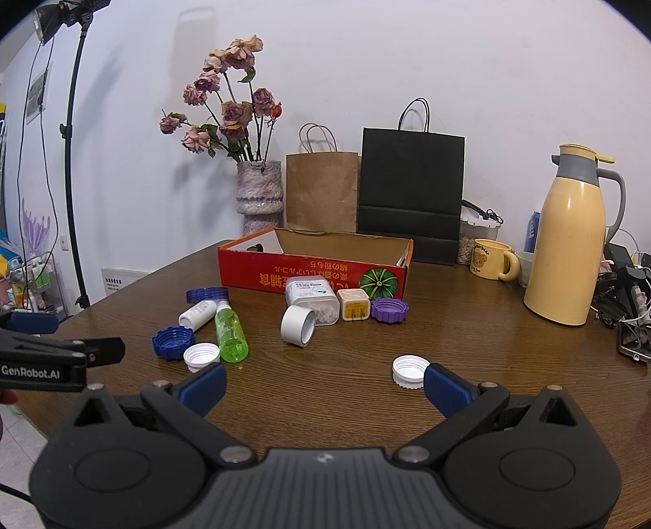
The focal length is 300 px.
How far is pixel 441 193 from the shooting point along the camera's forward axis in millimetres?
659

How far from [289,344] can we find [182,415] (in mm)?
295

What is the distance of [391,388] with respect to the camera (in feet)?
0.94

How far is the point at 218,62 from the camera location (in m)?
0.55

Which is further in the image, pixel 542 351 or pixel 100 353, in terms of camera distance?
pixel 542 351

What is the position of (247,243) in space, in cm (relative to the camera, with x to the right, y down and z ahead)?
(-16.2, -10.2, 60.0)

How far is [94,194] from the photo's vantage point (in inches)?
40.02

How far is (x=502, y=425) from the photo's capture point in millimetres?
76

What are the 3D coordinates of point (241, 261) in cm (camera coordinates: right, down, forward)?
(-14.7, -5.6, 50.2)

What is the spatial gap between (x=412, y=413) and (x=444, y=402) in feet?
0.52

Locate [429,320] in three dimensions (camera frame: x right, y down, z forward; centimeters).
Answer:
(15.2, 3.9, 42.9)

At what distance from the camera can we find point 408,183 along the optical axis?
67.3 centimetres

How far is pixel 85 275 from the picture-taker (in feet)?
3.93

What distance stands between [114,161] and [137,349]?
42.74 inches

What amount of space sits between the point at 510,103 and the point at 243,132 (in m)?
0.74

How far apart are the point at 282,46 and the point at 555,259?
2.985ft

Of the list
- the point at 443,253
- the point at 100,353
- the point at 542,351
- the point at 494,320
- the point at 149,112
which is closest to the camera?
the point at 100,353

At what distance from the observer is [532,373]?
0.30m

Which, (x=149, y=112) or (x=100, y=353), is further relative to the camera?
(x=149, y=112)

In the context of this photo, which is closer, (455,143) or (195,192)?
(455,143)

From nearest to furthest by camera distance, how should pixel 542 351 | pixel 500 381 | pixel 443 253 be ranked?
pixel 500 381 < pixel 542 351 < pixel 443 253

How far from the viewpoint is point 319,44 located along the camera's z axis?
0.66 m

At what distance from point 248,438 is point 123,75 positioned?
4.622 ft
